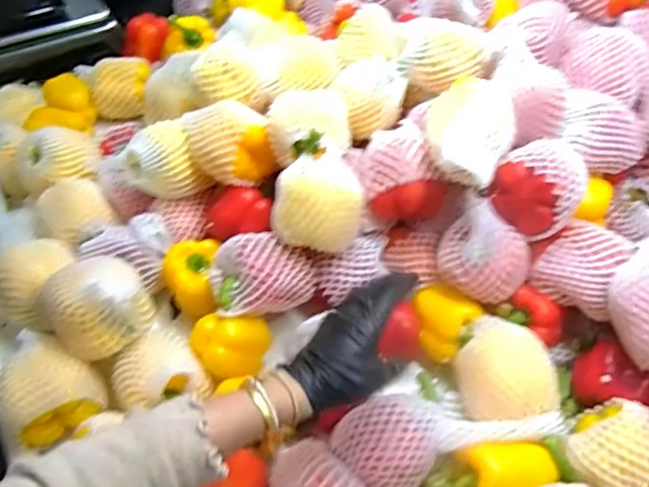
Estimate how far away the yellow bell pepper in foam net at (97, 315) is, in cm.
59.7
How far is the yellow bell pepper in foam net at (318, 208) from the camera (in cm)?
62.0
